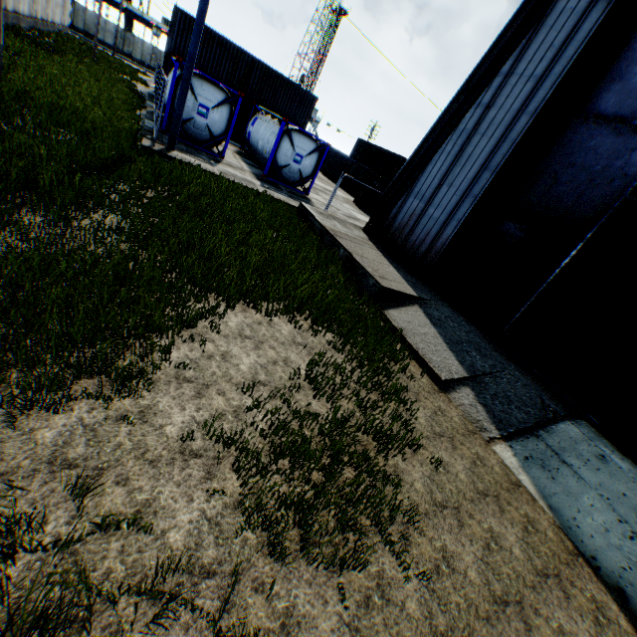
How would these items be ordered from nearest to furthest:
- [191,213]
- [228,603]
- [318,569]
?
1. [228,603]
2. [318,569]
3. [191,213]

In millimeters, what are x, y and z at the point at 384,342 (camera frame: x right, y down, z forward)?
(1430, 527, 6879)

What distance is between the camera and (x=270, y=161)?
17.2 m

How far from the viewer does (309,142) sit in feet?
57.3

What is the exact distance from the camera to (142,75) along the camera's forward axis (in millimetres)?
38438

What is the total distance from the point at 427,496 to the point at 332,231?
9231mm

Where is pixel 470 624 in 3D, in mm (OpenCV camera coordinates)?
(1446, 2915, 3033)

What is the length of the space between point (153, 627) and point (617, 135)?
1248cm

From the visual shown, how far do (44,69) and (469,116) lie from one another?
16589 mm

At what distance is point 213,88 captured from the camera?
1454 centimetres

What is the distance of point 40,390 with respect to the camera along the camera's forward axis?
281 centimetres

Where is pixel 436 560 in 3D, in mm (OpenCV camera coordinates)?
(1266, 2602, 3420)

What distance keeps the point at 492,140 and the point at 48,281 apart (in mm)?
12295

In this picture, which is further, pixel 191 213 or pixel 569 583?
pixel 191 213

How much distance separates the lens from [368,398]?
16.5 ft

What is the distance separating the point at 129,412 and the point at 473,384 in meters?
6.60

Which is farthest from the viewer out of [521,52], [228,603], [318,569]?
[521,52]

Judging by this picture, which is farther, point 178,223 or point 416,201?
point 416,201

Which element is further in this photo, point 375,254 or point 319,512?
point 375,254

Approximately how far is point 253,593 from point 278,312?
4.21 meters

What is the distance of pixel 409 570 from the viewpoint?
3193 mm

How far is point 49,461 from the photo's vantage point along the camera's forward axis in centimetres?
258

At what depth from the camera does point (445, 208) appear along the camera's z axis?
453 inches
